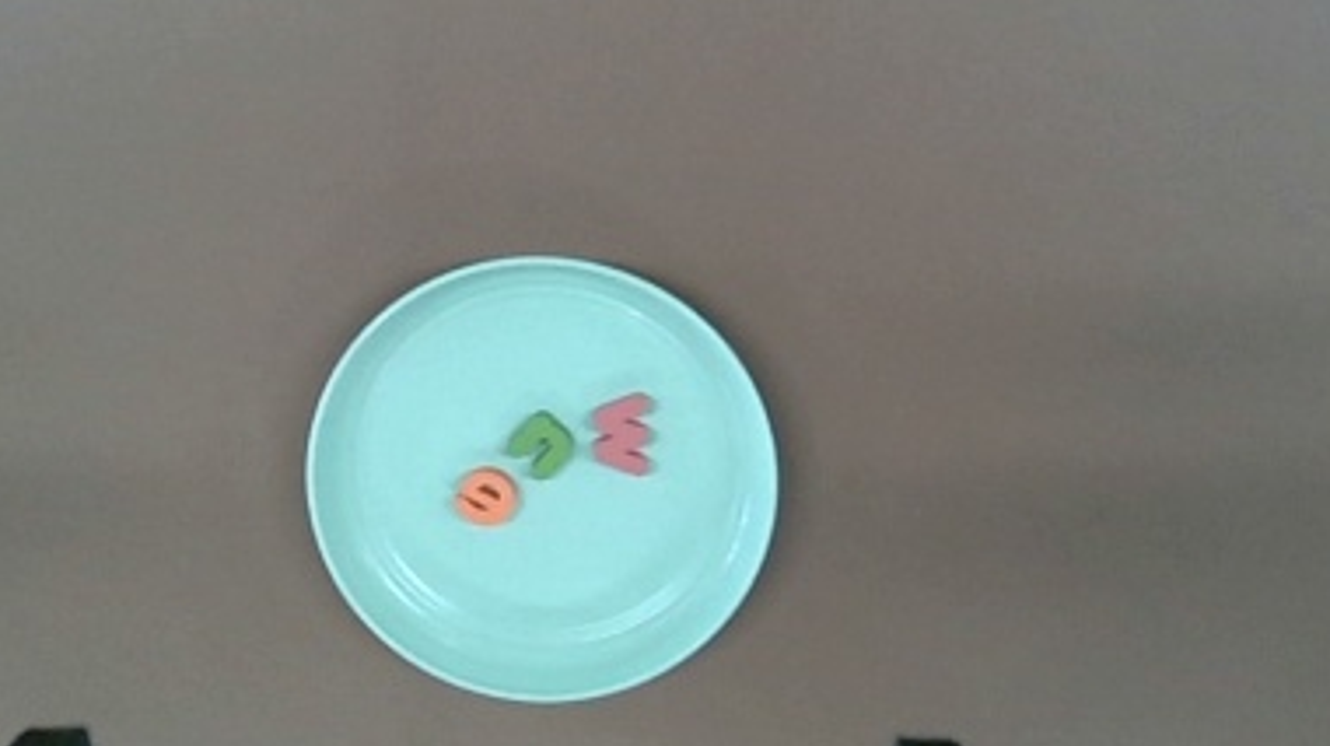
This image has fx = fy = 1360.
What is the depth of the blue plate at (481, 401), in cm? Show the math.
Actual span: about 19.7 cm
Opposite edges: (309, 479), (775, 479)
Span in pixels = 775 - 309 = 466 px
Depth = focal length * actual span / span in pixels = 1360 * 19.7 / 466 = 57.5 cm
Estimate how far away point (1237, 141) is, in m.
0.553
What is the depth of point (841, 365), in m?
0.578
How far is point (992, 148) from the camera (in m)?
0.558
